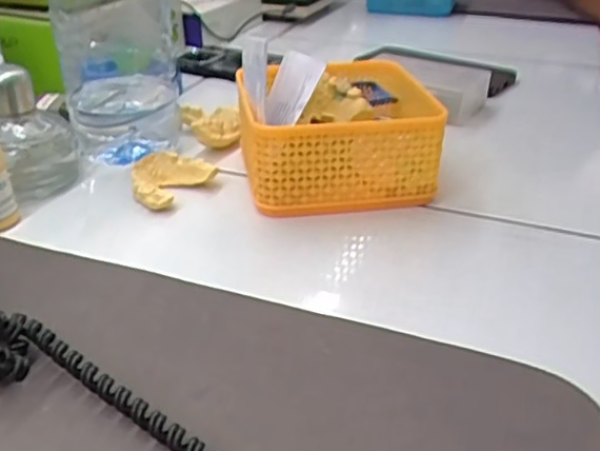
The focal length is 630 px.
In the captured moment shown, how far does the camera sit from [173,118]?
51.0cm

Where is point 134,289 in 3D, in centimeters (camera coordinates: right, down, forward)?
(-9.1, 3.5, 34.9)

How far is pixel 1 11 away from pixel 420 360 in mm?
504

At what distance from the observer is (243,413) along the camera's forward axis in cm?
27.1

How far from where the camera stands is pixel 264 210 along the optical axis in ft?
1.383

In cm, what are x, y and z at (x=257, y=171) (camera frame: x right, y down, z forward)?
(-2.8, -3.5, 40.9)

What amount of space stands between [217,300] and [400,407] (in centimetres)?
11.5

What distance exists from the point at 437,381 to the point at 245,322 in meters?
0.098

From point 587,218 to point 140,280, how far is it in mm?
1061

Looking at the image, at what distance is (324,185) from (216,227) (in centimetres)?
7.8

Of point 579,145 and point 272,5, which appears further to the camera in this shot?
point 579,145

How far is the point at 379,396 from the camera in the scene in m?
0.279

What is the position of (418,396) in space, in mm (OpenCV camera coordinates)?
(53, 76, 281)

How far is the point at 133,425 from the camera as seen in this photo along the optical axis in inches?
10.25

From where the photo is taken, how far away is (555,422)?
0.877 ft

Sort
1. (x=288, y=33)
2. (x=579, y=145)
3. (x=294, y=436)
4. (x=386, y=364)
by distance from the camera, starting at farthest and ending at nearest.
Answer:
(x=579, y=145)
(x=288, y=33)
(x=386, y=364)
(x=294, y=436)

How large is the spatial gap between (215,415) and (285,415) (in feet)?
0.098

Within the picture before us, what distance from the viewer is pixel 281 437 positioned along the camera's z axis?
0.857 feet

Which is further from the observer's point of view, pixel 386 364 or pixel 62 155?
pixel 62 155

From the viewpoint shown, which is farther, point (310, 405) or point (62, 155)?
point (62, 155)

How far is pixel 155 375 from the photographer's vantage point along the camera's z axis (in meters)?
0.286

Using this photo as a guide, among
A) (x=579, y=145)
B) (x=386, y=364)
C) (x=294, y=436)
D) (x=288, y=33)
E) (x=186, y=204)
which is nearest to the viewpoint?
(x=294, y=436)

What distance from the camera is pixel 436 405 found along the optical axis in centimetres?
27.6
